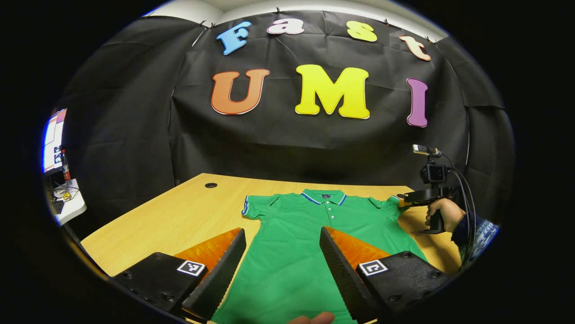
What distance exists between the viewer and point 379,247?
21.7 centimetres

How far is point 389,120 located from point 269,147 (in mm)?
554

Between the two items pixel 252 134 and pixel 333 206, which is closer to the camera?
pixel 333 206

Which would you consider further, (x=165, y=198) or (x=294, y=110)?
(x=294, y=110)

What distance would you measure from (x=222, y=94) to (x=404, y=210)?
89.2 cm

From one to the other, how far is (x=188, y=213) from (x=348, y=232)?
16.31 inches

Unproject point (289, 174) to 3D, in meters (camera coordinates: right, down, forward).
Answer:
(0.013, 0.052, 0.617)

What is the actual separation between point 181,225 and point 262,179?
0.427m

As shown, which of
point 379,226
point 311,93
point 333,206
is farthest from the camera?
point 311,93

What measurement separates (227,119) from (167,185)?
62.3 cm

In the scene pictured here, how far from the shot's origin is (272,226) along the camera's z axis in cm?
30.7

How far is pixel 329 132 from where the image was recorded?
547 mm

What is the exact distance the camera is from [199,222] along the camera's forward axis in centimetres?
28.2

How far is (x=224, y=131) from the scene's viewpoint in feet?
1.956

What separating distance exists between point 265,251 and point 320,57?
77.9 centimetres

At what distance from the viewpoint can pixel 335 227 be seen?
305 millimetres

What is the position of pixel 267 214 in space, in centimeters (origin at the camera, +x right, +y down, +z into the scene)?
(-4.8, 15.0, 35.0)

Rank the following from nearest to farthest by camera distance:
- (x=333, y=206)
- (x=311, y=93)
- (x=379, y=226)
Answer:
(x=379, y=226)
(x=333, y=206)
(x=311, y=93)

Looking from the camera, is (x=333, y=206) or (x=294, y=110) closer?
(x=333, y=206)

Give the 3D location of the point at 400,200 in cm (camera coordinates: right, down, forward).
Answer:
(37.6, 13.8, 35.3)

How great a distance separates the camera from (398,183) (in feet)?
1.861

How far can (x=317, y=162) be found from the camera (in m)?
0.586

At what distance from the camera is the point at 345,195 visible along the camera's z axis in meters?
0.452
